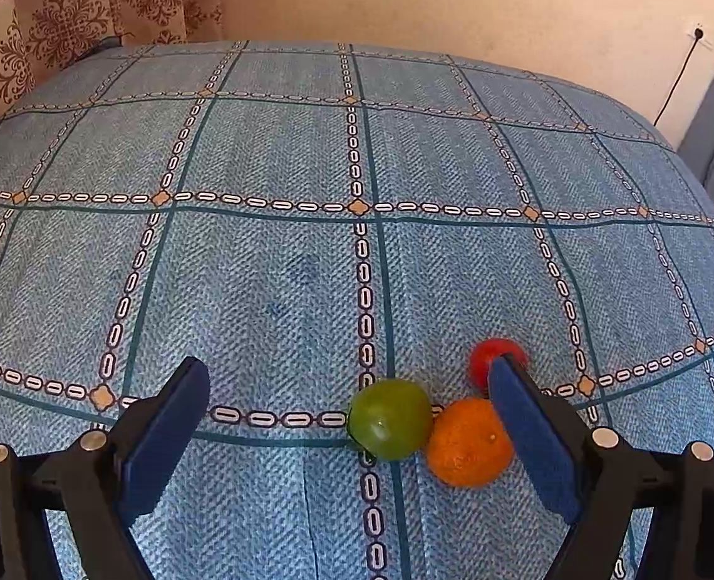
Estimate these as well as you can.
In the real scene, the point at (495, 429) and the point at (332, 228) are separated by 14.5 centimeters, point to point.
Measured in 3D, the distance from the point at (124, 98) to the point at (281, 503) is 34.6 centimeters.
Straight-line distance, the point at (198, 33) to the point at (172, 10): 36.1 centimeters.
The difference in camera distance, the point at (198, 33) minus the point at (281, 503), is 64.9 centimeters.
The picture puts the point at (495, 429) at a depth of 14.4 centimeters.
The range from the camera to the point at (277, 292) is 20.1 centimeters.
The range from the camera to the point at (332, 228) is 22.8 centimeters.
